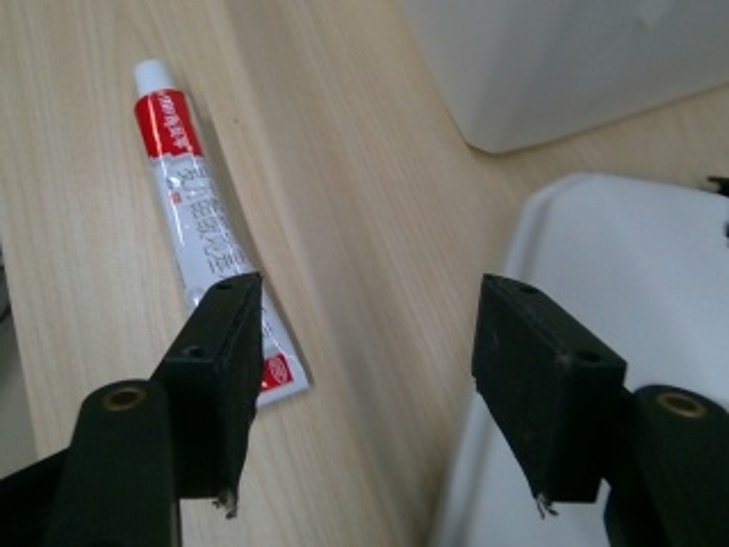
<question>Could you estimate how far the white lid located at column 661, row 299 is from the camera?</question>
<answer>14.8cm, roughly.</answer>
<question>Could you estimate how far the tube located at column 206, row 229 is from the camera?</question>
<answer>16.3cm, roughly.</answer>
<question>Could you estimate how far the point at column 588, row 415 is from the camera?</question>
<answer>7.2cm, roughly.</answer>
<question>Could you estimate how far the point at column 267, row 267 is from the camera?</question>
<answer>17.8cm, roughly.</answer>
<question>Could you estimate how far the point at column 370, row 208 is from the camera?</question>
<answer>18.4cm, roughly.</answer>
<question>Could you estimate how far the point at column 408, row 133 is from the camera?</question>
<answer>19.1cm, roughly.</answer>
